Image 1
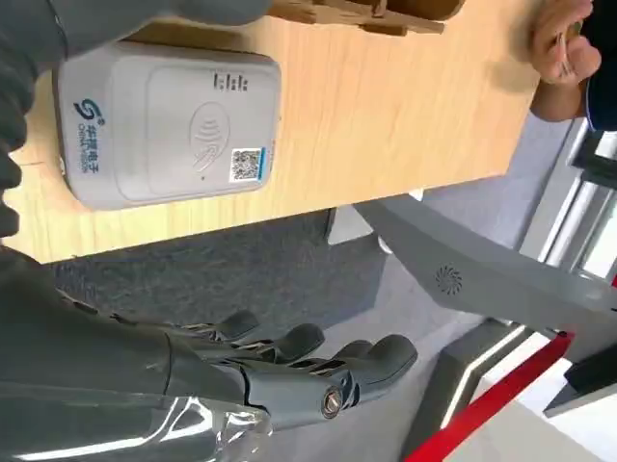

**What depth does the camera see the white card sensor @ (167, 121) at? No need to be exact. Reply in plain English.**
Around 0.2 m.

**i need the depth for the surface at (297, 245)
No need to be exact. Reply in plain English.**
It's about 1.5 m away.

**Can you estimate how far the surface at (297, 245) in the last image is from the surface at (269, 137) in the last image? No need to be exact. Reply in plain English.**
It comes to 1.3 m.

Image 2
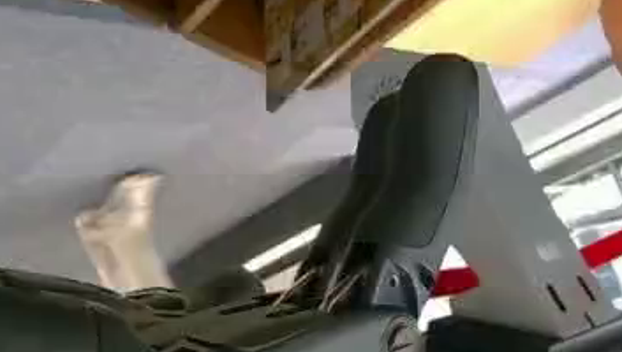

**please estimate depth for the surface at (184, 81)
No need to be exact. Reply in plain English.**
Roughly 2.2 m.

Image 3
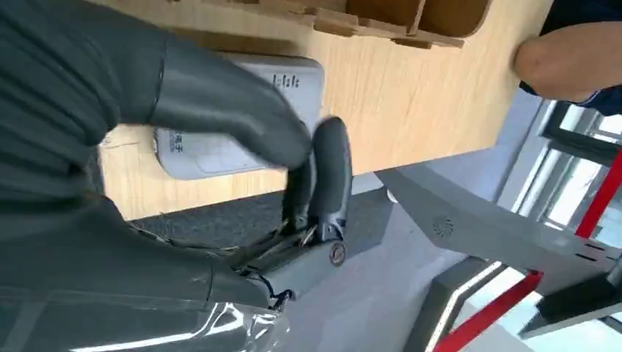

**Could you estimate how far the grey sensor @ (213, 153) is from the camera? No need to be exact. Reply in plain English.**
Around 0.2 m.

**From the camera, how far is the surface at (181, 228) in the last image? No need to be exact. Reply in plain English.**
Roughly 1.1 m.

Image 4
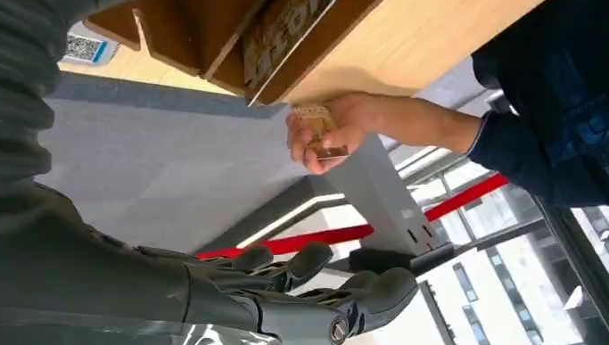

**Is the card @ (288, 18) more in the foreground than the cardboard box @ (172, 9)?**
yes

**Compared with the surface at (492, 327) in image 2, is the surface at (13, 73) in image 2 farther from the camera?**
yes

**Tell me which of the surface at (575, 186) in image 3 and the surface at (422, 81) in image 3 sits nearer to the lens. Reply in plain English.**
The surface at (422, 81) in image 3 is closer.

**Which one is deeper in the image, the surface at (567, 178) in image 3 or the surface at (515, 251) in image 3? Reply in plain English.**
The more distant is the surface at (567, 178) in image 3.

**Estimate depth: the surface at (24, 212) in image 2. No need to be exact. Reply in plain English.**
2.8 m or so.

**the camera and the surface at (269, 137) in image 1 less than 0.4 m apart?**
yes

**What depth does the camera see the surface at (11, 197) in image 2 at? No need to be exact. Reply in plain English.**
About 2.6 m from the camera.

